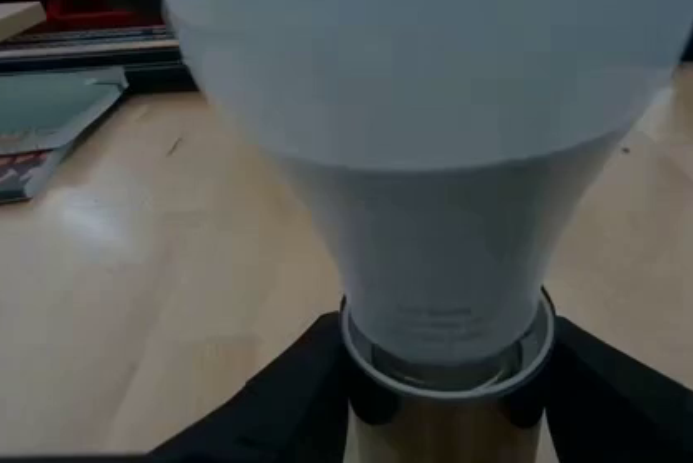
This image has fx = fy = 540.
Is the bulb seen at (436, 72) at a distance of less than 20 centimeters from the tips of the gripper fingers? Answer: yes
